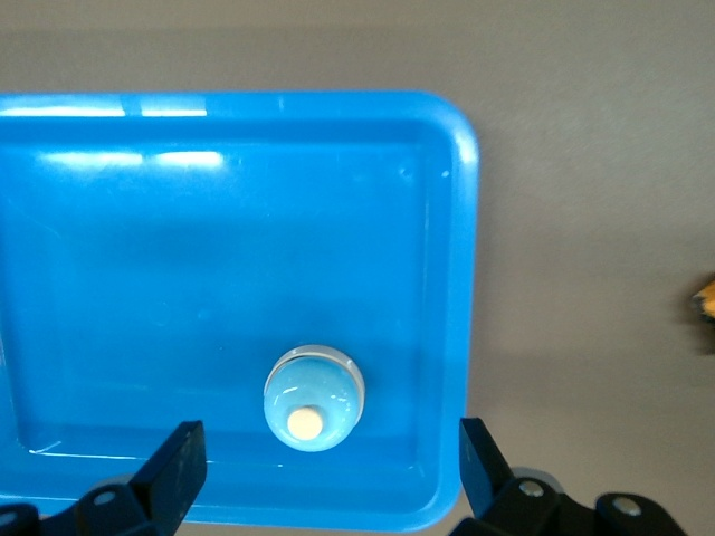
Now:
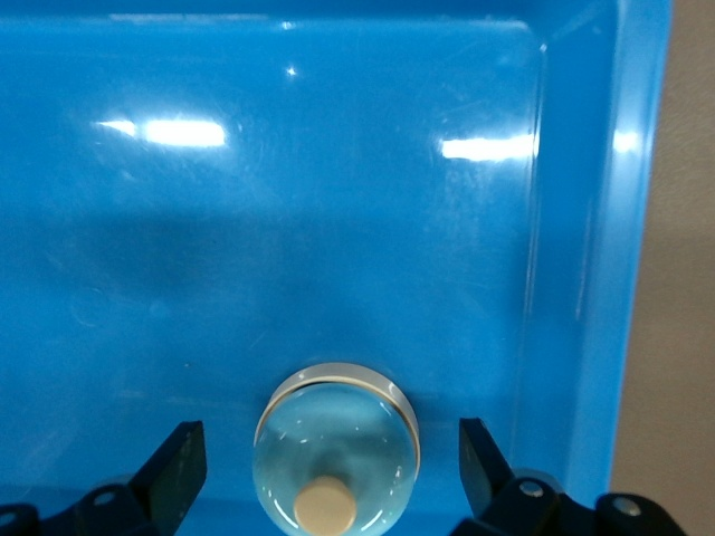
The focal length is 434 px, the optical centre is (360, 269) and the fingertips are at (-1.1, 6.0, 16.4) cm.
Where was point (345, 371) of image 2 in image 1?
[320, 349]
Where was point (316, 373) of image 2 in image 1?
[303, 350]
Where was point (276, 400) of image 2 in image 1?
[278, 367]
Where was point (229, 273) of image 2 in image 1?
[248, 271]
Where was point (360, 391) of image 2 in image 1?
[328, 361]
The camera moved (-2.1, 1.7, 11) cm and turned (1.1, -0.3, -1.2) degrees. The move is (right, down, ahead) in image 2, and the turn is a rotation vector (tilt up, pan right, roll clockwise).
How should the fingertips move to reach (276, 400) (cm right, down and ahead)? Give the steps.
In image 1: (278, 367)
Lens distortion: small
Without the rotation = (278, 367) rotated by (-1.1, 0.3, 1.2) degrees = (278, 374)
Disparity in y = 374 − 400 = -26 px
Pixels from centre = 374 − 269 = 105 px
Depth = (focal length × move down − pixels from centre × move ahead) ÷ disparity = (434 × 1.7 − 105 × 11) ÷ (-26) = (737.8 − 1155) ÷ (-26) = -417.2 ÷ (-26) = 16.0 cm
Right of the camera = (x − centre x) × depth ÷ focal length = (276 − 360) × 16.0 ÷ 434 = -3.1 cm
Down from the camera = (y − centre y) × depth ÷ focal length = (400 − 269) × 16.0 ÷ 434 = 4.8 cm
Offset = (right, down, depth) − fingertips = (-3.1, 4.8, 16.0) − (-1.1, 6.0, 16.4) = (-2.0, -1.2, -0.4) cm
Would closing now pinch that exact spot? maybe
